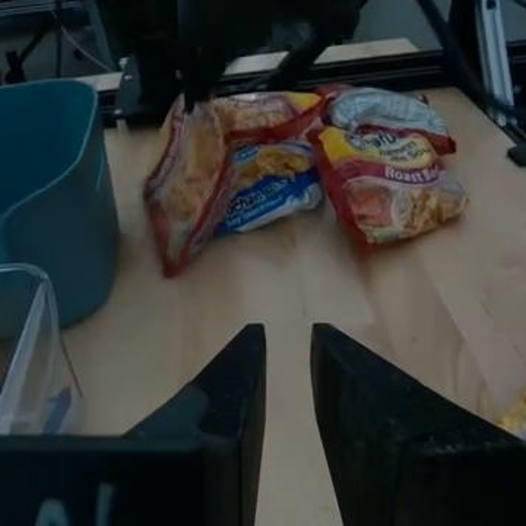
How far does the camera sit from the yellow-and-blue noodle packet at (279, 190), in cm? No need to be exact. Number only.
38
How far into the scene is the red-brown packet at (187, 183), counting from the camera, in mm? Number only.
345
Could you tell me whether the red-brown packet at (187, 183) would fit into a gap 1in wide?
no
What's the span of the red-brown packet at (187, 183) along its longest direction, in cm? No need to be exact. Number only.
13
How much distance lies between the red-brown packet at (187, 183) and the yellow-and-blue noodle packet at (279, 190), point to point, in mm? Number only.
79
